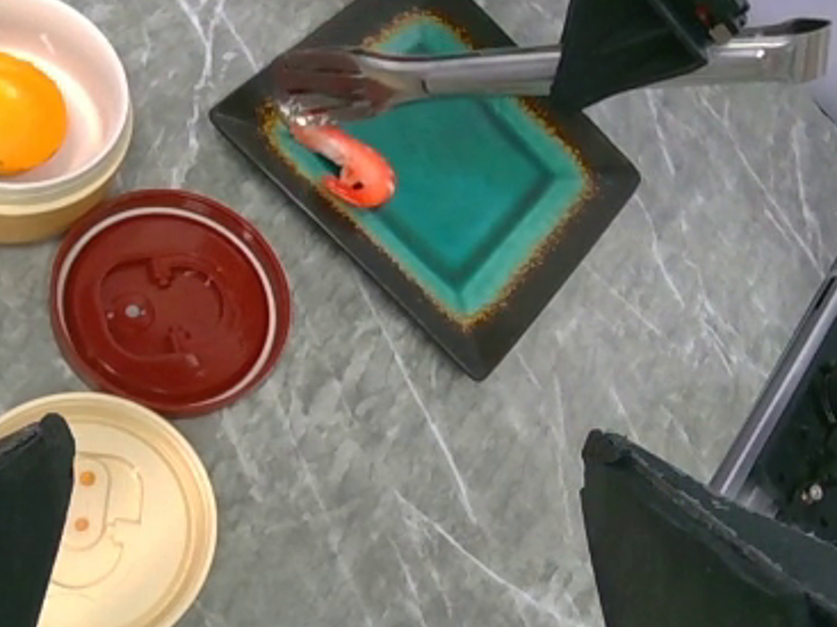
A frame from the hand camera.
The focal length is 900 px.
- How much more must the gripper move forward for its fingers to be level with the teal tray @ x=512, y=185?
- 34.8 centimetres.
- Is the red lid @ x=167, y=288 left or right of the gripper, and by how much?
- Left 9.4 centimetres.
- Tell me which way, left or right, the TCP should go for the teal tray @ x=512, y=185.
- Right.
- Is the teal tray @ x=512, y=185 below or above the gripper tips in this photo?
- Above.
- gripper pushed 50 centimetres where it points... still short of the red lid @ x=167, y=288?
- No.
